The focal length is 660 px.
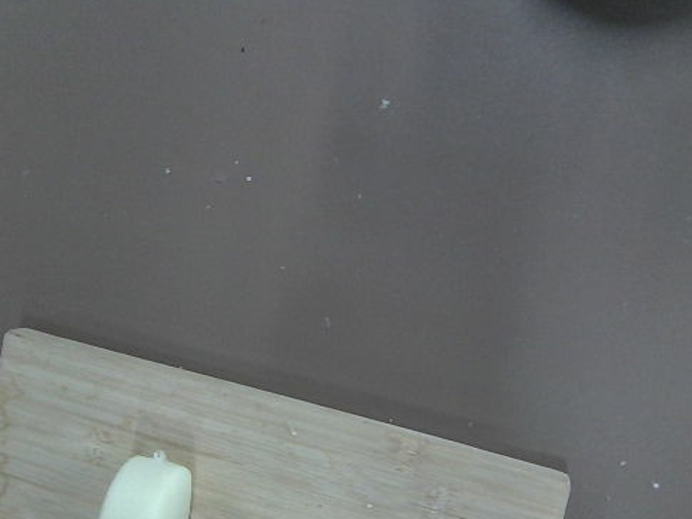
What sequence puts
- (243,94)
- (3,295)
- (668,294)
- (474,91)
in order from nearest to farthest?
(668,294) < (474,91) < (243,94) < (3,295)

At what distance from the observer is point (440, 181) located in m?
0.358

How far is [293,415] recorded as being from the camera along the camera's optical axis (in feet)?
1.176

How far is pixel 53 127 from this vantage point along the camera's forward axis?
412 millimetres

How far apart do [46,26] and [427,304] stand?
28.6 centimetres

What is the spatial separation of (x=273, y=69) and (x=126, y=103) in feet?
0.304

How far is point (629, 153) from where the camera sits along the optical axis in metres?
0.336

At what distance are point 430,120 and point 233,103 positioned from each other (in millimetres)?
114

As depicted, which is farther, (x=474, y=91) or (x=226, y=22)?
(x=226, y=22)

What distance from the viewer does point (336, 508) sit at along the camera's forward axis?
35.1 centimetres

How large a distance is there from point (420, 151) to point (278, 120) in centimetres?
8.3

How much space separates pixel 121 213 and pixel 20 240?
0.231ft

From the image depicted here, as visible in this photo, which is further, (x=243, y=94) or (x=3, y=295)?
(x=3, y=295)

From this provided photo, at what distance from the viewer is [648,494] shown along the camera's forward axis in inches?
13.06

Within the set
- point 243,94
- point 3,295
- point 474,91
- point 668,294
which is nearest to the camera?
point 668,294

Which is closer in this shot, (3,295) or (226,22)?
(226,22)

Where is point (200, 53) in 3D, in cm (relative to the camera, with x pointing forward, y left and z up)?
(39.0, 8.4, 11.9)

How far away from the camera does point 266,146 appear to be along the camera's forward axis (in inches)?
15.00

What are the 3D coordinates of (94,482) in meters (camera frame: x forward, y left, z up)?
(0.383, 0.144, -0.128)

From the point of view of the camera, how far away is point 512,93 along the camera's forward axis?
349mm

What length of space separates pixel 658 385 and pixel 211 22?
318 millimetres

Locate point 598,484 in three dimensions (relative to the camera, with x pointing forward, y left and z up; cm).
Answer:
(33.7, -13.2, -11.8)

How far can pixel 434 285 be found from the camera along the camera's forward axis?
35.8cm
